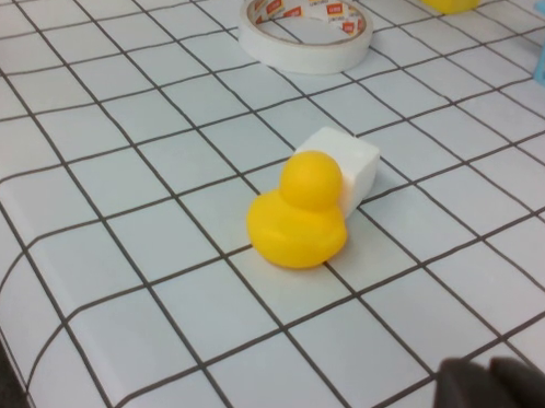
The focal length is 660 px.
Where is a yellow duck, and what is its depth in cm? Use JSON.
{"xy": [296, 226], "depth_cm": 29.0}
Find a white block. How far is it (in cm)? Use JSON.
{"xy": [357, 155], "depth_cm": 31.8}
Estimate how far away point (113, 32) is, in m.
0.440
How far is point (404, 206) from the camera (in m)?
0.337
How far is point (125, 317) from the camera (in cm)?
27.2
